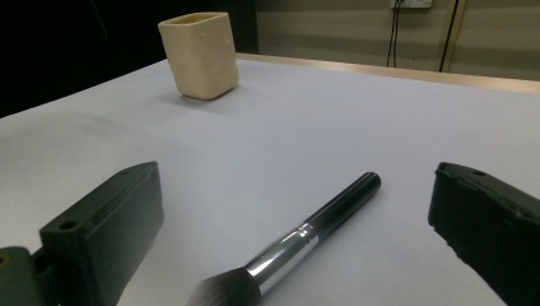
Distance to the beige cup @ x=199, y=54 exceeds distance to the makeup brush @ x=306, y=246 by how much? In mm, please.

197mm

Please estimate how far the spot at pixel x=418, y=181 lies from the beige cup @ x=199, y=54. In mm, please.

302mm

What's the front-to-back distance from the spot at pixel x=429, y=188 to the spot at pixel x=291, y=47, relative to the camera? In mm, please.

1430mm

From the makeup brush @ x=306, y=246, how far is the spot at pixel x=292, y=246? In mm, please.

10mm

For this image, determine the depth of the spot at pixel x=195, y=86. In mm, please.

400mm

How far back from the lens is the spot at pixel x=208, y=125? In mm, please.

348mm

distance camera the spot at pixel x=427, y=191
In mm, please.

214mm

